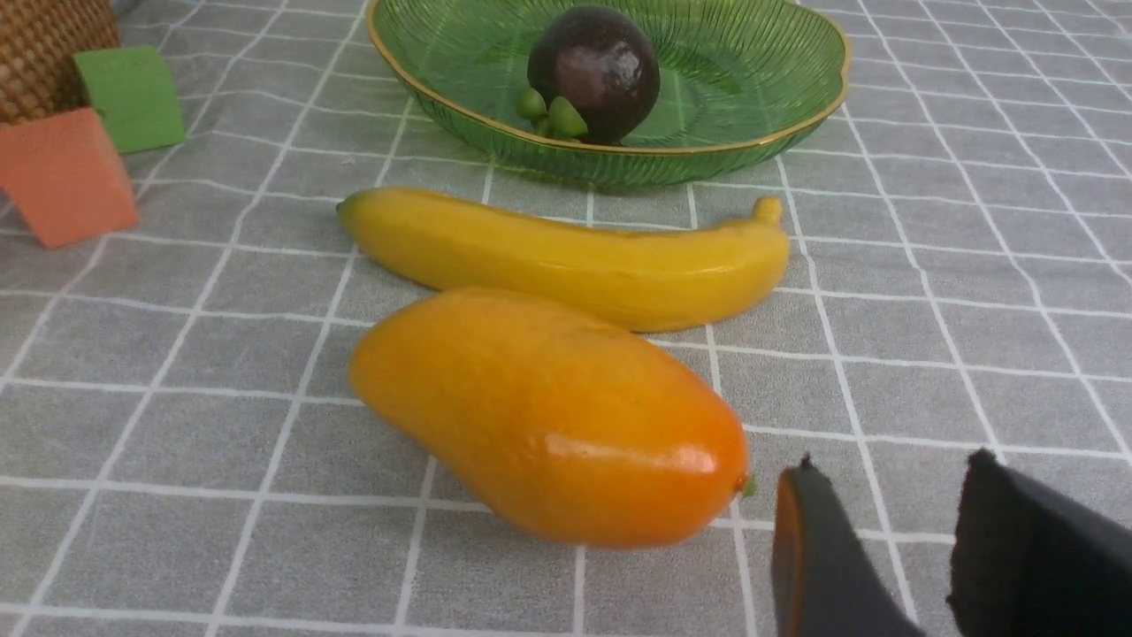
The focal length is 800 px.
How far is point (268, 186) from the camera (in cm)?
35.7
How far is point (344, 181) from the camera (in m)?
0.364
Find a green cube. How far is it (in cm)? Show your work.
Position in the image: (133, 96)
Edge pixels: (119, 49), (143, 150)
Size in pixels = sqrt((143 - 119)^2 + (150 - 49)^2) = 104 px
Real size: about 4.4 cm
Distance = focal length * real size / size in pixels = 800 * 4.4 / 104 = 33.8 cm
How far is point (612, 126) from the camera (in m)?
0.375
